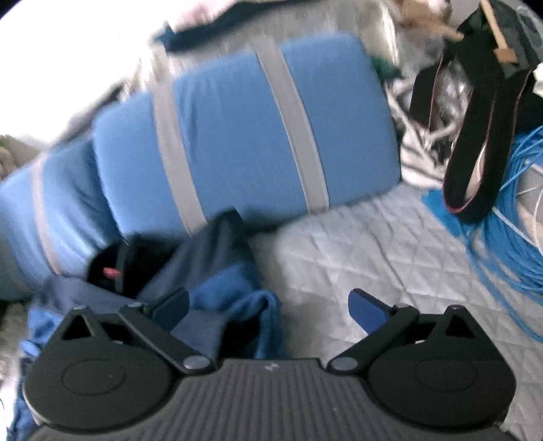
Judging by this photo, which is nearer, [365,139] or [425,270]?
[425,270]

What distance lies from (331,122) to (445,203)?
227 mm

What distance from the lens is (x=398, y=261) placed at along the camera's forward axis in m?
0.307

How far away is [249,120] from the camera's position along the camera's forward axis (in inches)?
15.27

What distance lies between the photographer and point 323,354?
236 millimetres

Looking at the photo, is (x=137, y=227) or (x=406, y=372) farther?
(x=137, y=227)

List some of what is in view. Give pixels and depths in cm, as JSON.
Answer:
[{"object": "black strap", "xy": [475, 136], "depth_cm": 27.8}]

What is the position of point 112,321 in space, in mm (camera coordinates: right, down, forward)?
(-57, 33, 74)

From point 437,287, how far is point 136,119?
0.551 m

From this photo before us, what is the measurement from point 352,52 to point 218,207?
0.380 meters

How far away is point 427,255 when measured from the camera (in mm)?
298

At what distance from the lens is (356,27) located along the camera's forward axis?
0.415 metres

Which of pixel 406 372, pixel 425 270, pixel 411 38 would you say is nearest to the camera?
pixel 406 372

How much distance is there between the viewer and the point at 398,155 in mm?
424

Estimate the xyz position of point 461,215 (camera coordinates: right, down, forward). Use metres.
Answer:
(0.274, -0.021, 0.285)

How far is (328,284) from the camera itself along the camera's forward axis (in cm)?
31.2

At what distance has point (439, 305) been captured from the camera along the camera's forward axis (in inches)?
9.16

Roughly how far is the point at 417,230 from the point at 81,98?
0.994 metres
